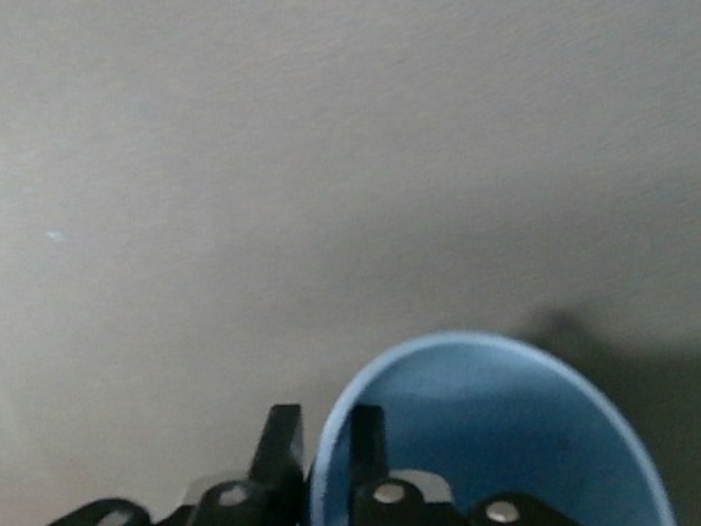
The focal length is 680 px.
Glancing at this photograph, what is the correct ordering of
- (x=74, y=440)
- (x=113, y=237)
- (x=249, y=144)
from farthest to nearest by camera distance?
(x=74, y=440), (x=113, y=237), (x=249, y=144)

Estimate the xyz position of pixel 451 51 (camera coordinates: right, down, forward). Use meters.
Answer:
(0.025, -0.052, 0.163)

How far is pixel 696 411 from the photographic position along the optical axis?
162mm

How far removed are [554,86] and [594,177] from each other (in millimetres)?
23

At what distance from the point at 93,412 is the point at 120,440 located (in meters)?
0.021

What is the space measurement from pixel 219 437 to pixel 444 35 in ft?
0.646

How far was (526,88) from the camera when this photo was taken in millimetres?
156

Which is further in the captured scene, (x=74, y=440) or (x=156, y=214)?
(x=74, y=440)

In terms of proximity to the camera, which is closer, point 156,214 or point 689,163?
point 689,163

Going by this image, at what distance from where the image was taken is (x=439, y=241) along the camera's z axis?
18.8 cm

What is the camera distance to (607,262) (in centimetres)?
16.1

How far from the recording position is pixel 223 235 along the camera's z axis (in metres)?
0.240

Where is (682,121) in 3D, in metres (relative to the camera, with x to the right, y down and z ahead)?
(0.070, -0.030, 0.139)

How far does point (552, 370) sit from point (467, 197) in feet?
0.160

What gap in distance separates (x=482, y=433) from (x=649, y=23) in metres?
0.111

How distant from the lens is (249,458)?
28.5cm

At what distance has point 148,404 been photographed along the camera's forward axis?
316mm

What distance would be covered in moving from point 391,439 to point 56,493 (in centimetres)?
30.9

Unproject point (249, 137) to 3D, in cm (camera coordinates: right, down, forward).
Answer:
(-3.2, -4.0, 21.4)

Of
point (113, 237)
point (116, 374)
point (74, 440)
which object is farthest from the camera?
point (74, 440)

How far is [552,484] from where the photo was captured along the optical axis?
17.4 centimetres

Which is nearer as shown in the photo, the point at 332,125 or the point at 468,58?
the point at 468,58

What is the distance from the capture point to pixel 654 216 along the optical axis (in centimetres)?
15.0
